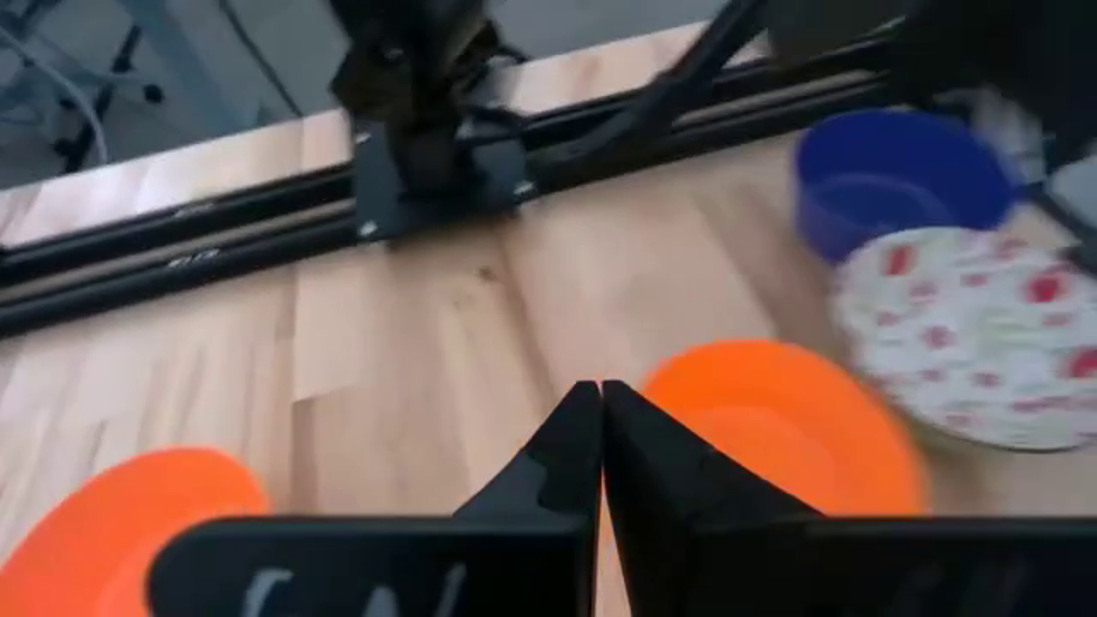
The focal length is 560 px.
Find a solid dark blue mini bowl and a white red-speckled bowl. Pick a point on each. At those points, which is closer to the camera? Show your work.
Solid dark blue mini bowl: at (897, 172), depth: about 35.8 cm
White red-speckled bowl: at (965, 311), depth: about 27.7 cm
Comparison: 27.7 < 35.8
Closer: white red-speckled bowl
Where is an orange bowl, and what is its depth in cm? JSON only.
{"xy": [74, 573], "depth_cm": 24.3}
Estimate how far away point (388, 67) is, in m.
0.299
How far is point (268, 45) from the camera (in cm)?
233.9
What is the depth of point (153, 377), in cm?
33.1
